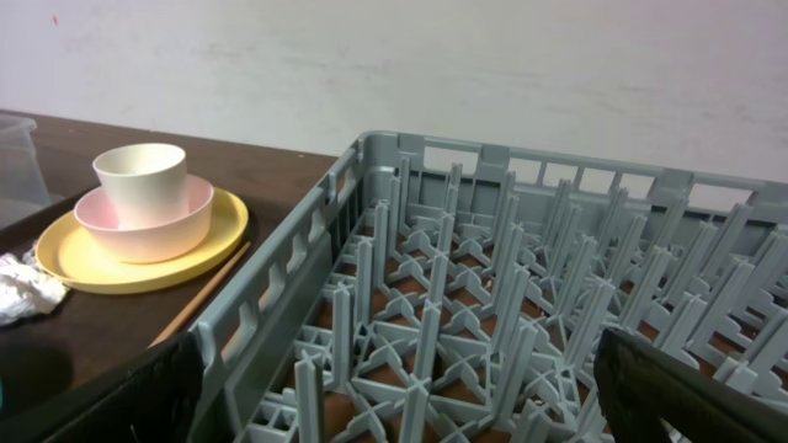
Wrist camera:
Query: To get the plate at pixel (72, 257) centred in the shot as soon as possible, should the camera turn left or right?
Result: left
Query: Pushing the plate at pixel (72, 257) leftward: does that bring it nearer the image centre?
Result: no
